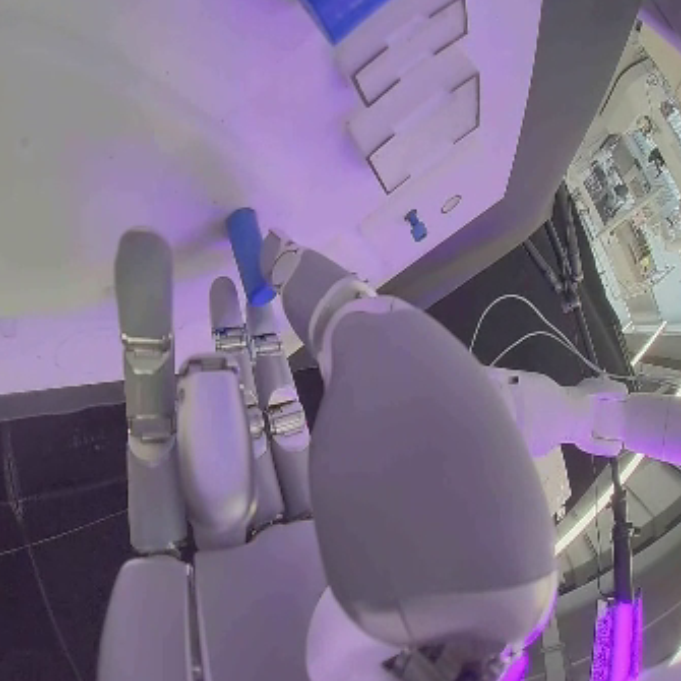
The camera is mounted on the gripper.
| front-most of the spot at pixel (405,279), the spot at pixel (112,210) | The spot at pixel (112,210). |
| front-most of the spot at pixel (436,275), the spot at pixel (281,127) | The spot at pixel (281,127). |
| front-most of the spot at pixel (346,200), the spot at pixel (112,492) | The spot at pixel (346,200). |
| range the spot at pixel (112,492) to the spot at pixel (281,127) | 812 mm. |
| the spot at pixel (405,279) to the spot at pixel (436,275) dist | 107 mm. |
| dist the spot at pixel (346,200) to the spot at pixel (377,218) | 43 mm. |
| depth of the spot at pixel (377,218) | 214 mm. |
